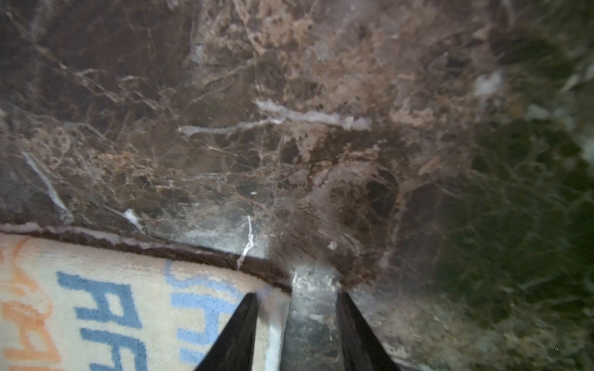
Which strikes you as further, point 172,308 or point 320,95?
point 172,308

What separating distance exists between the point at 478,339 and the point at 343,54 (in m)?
0.133

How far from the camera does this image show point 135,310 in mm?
110

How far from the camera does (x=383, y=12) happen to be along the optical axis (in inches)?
2.85

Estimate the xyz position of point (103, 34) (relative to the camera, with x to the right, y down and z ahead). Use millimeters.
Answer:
(-82, -60, 88)

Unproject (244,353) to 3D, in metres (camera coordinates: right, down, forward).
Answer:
(-0.019, 0.057, 0.076)

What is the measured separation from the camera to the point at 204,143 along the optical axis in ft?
0.306

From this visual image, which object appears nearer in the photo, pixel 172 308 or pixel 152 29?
pixel 152 29

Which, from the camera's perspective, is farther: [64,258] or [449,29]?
[64,258]

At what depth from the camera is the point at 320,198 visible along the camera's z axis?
0.301 ft

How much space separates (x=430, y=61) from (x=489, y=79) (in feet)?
0.068

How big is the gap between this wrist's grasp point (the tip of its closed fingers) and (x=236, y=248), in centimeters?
3.7

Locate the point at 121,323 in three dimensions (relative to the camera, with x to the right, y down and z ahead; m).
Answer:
(-0.095, 0.070, 0.113)

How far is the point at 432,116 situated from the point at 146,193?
0.132m

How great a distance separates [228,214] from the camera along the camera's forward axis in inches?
3.94

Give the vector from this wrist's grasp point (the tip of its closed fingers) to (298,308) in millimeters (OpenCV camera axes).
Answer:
(2, 9, 13)

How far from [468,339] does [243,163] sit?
0.131 meters

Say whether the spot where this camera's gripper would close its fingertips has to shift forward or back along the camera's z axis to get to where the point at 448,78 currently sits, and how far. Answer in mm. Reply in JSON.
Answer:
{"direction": "back", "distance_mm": 20}

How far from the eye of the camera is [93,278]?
10.9 centimetres

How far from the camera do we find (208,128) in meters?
0.091

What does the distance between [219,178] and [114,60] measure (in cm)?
6.5

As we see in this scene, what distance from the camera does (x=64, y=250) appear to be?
0.113 meters

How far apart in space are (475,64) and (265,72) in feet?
0.247

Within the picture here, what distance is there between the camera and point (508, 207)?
0.268 ft

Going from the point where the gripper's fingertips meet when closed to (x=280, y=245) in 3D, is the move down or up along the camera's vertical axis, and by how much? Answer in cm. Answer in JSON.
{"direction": "up", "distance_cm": 2.4}
